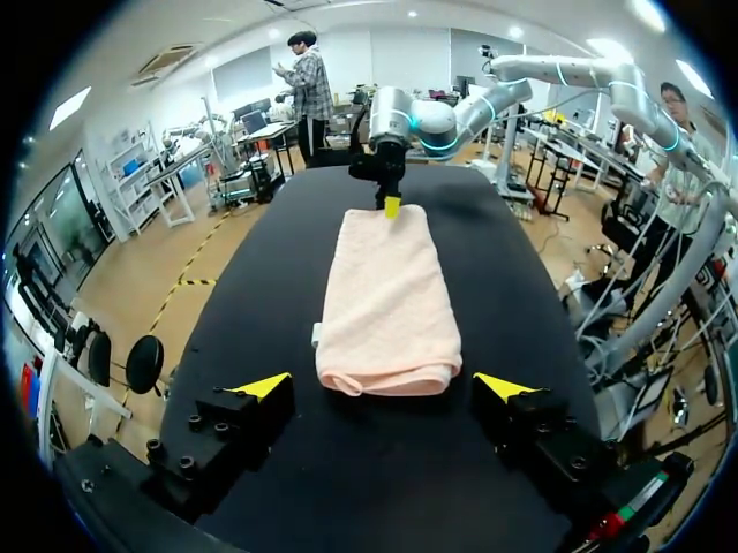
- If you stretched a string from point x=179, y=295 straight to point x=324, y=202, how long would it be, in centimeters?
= 162.9
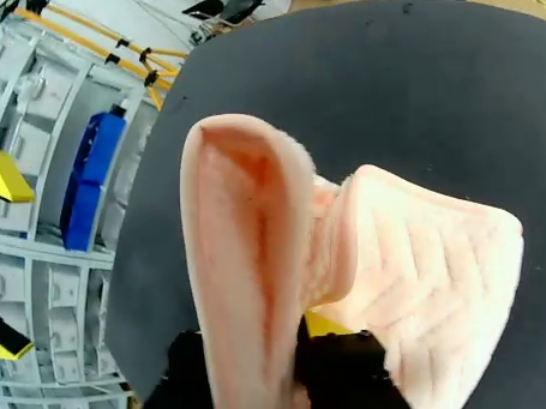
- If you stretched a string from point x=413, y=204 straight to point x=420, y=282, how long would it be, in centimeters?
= 5.2
